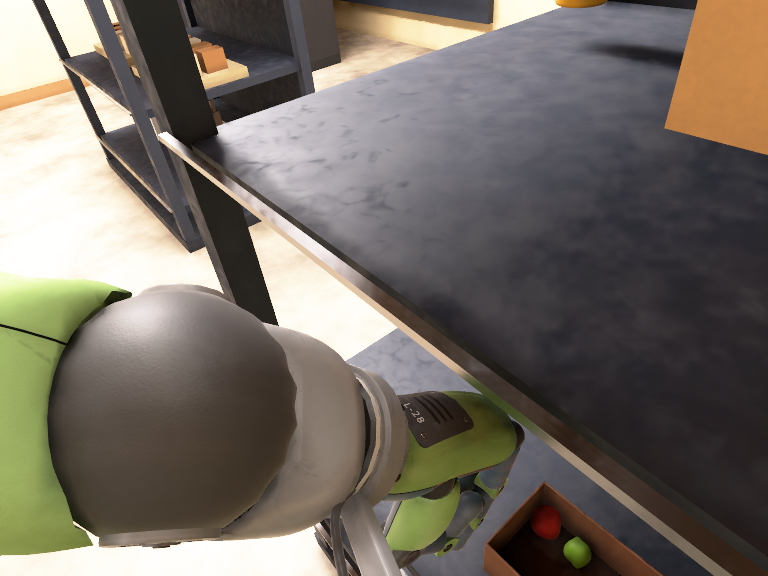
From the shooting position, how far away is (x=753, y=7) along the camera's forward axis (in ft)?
1.017

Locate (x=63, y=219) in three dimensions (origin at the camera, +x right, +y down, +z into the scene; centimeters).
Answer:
(-173.8, -37.1, 276.8)

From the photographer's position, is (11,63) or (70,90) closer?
(11,63)

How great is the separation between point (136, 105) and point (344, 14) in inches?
159.46

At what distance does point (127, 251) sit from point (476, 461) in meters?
2.559

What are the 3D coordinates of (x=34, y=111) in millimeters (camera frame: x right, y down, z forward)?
(-2937, -1483, 4289)

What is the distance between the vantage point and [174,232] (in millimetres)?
2469

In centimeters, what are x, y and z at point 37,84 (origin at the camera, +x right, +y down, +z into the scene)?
(-305.6, -179.5, 450.1)

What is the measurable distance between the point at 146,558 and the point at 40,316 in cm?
146.1

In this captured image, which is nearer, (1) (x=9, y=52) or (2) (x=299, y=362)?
(2) (x=299, y=362)

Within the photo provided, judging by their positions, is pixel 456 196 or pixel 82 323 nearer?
pixel 82 323

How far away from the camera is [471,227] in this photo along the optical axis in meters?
0.398

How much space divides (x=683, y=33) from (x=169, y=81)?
0.691 meters

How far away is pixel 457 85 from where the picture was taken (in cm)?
64.8

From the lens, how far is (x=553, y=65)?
2.202ft

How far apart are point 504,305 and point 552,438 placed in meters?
0.107

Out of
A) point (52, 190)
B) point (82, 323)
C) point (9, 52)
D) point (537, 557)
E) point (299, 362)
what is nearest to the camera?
point (82, 323)

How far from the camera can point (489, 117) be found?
560mm

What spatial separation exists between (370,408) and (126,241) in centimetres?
265.4

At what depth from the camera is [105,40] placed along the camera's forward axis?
1.811 meters

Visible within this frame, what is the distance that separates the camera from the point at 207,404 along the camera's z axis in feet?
0.437

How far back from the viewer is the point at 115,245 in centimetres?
250.9

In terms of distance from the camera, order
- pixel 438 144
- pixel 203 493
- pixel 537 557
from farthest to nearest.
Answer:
pixel 537 557 > pixel 438 144 > pixel 203 493
